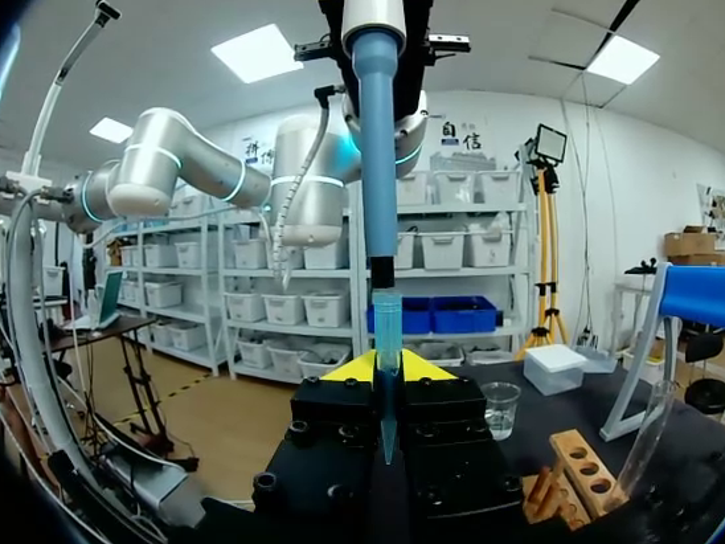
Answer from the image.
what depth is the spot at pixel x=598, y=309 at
195.9cm.
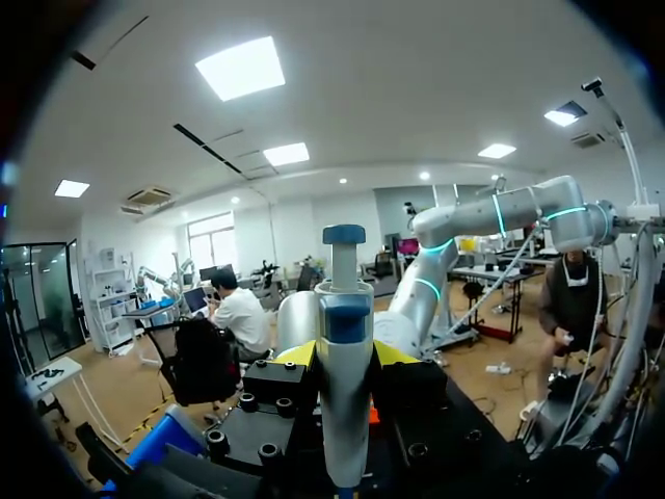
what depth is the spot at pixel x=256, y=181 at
359.2cm.
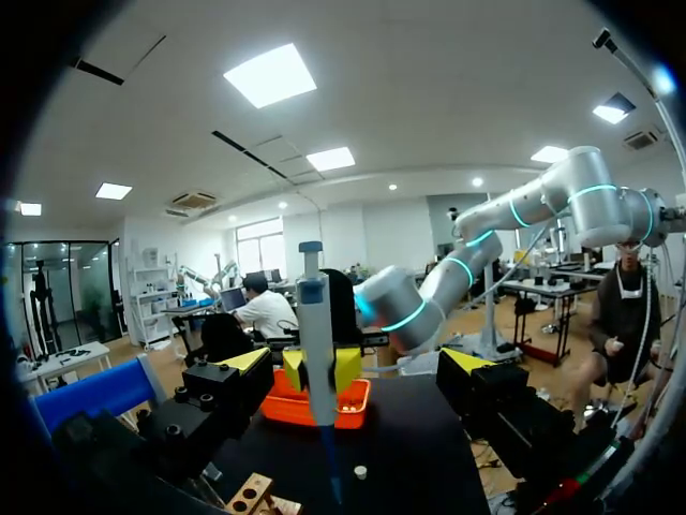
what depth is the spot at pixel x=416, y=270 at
524.1cm.
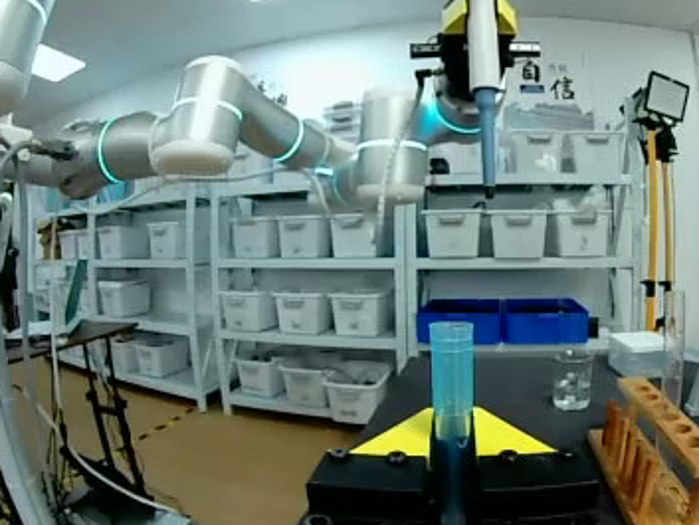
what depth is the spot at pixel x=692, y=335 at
199.8cm.
